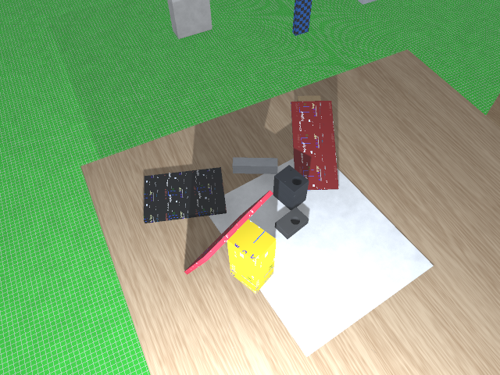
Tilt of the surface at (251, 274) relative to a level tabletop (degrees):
90
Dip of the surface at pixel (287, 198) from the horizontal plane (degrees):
90
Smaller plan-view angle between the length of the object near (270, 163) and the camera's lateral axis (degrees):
2
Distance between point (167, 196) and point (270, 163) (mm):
251
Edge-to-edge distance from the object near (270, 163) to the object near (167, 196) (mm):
27
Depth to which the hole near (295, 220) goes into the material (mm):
14
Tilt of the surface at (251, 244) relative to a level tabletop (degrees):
0
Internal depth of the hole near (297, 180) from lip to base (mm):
26
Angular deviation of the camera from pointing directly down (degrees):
36
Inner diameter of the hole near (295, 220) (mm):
20
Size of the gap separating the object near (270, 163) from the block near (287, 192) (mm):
37
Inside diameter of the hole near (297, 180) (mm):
23
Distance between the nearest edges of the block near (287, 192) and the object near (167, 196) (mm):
112
